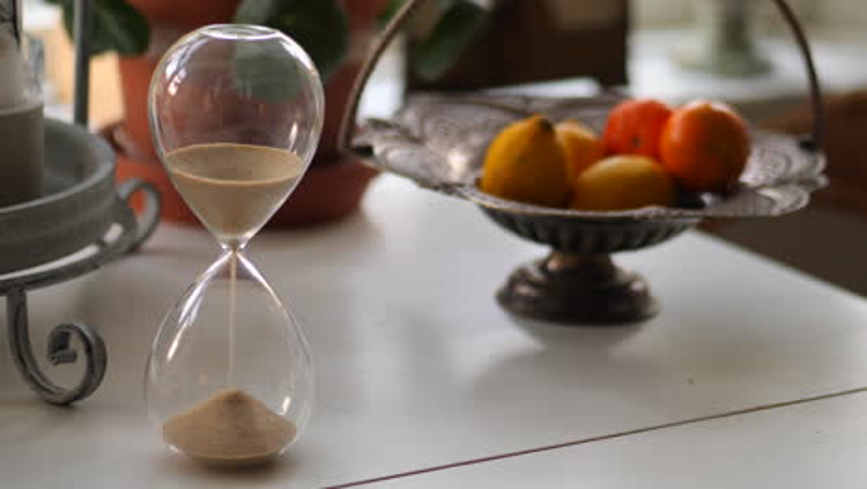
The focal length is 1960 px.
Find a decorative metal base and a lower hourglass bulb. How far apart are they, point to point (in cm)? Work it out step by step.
Decorative metal base: pixel (577, 291), depth ≈ 139.1 cm
Lower hourglass bulb: pixel (230, 371), depth ≈ 114.5 cm
Difference across the image ≈ 22.4 cm
Depth difference = 139.1 - 114.5 = 24.6 cm
Straight-line distance = √(difference across the image² + depth difference²) = √(22.4² + 24.6²) = 33.3 cm
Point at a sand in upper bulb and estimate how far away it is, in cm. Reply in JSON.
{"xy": [234, 186], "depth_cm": 108.5}
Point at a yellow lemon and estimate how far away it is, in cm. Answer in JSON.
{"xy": [527, 165], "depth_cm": 133.6}
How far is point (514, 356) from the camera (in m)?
1.33
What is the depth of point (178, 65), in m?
1.10
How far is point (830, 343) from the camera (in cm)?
136.6
